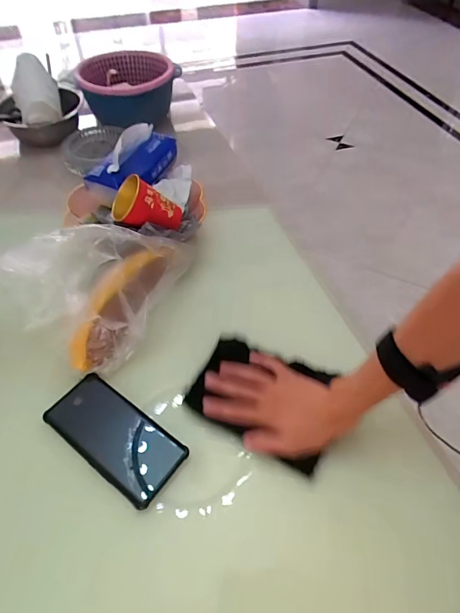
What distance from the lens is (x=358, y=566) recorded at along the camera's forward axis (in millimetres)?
553

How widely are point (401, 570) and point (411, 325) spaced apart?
0.401m

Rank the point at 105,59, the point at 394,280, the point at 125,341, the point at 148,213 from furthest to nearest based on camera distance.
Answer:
the point at 394,280 → the point at 105,59 → the point at 148,213 → the point at 125,341

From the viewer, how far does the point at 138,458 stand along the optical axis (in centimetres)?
43.3

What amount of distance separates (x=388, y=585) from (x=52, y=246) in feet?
2.057

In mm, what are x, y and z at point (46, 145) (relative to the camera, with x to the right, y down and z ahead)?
(-402, -354, 865)

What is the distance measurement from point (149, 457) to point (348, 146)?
160.5 cm

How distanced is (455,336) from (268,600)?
446 mm

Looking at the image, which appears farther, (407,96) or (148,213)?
(407,96)

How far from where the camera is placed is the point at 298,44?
2328 millimetres

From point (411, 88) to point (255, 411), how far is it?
87.73 inches

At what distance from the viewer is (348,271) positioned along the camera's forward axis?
1201mm

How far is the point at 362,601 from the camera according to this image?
534 mm

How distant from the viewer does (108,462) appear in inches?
17.04

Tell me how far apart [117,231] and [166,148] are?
27.4 centimetres

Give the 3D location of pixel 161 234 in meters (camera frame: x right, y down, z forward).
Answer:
(-0.098, -0.103, 0.563)

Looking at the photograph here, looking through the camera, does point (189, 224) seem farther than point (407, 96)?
No

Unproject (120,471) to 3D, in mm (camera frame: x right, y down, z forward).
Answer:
(-118, 178, 426)

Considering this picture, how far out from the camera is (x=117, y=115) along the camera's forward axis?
3.020 ft

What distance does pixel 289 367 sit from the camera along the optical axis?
495 mm

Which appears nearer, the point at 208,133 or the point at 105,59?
the point at 105,59

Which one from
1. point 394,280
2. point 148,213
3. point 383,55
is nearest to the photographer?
point 148,213

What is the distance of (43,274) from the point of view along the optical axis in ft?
1.540
